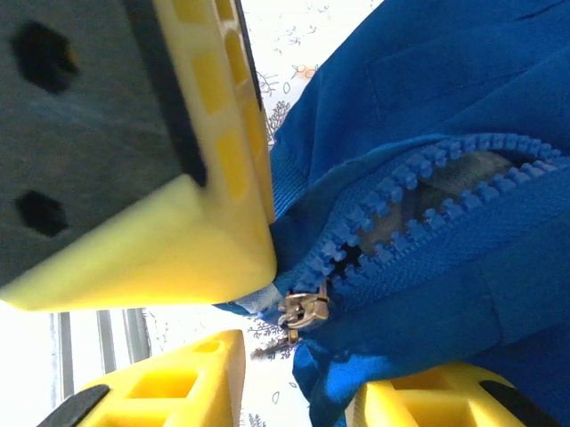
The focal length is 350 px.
Guess how far the slider @ <303, 311> is from the lens.
(A) 0.067m (B) 0.030m (C) 0.044m
A

What distance is pixel <319, 328> from the camera at?
(A) 0.008m (B) 0.016m (C) 0.034m (D) 0.070m
D

Range to pixel <40, 269>?
(A) 0.020m (B) 0.042m
B

Distance between the slider @ <303, 311> and pixel <354, 343> please
0.012m.

Please report the distance between the lens and pixel <259, 274>.
(A) 0.028m (B) 0.061m (C) 0.130m (D) 0.277m
B

